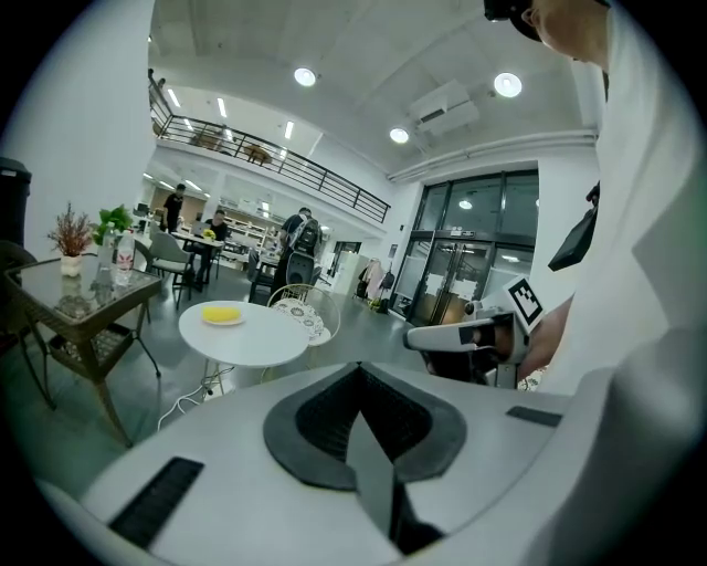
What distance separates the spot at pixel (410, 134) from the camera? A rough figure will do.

3.5 meters

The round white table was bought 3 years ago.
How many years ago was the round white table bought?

3 years

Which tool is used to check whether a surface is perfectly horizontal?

A spirit level

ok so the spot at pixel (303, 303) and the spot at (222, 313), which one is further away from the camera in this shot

the spot at pixel (303, 303)

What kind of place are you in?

You are in a large, bright indoor space with white walls, tables and chairs, and an upper level with a railing.

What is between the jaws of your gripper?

A flat, grey, blade-like object

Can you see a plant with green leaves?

Yes, there is a leafy green plant on the left.

